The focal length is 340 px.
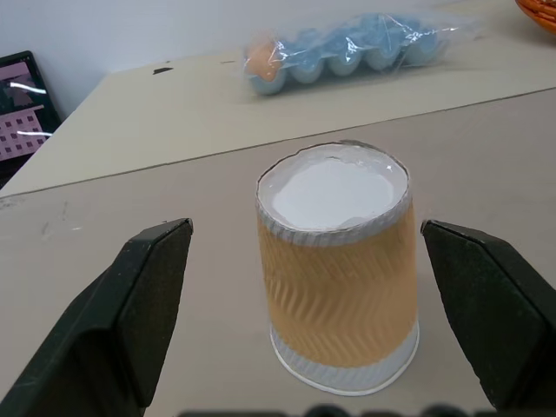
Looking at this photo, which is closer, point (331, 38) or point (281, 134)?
point (281, 134)

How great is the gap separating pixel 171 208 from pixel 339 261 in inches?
7.19

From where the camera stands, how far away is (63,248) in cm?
24.3

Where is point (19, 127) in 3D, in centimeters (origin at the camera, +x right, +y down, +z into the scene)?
(-49.5, -15.7, 64.5)

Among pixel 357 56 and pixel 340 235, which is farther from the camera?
pixel 357 56

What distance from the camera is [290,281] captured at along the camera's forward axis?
119 millimetres

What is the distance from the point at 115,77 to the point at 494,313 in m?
0.703

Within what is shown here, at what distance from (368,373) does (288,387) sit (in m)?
0.034

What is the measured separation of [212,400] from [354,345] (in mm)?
65

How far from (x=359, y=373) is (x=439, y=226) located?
0.256ft

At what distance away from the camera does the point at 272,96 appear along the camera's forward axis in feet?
1.339

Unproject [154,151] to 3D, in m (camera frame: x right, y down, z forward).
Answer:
(-0.126, -0.058, 0.346)

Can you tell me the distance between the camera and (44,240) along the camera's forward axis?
10.05 inches

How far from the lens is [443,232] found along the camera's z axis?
90 millimetres

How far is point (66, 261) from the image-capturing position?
9.09 inches

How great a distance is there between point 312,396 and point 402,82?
345 millimetres

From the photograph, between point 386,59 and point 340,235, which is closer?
point 340,235

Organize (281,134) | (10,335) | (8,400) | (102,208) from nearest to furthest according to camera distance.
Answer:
(8,400), (10,335), (102,208), (281,134)

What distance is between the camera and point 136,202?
27.6cm

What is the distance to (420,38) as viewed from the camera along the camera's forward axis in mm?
373

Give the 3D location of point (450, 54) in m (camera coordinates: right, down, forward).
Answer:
(0.210, -0.190, 0.417)

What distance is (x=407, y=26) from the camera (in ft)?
1.270

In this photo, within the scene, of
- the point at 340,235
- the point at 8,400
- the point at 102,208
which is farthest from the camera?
the point at 102,208
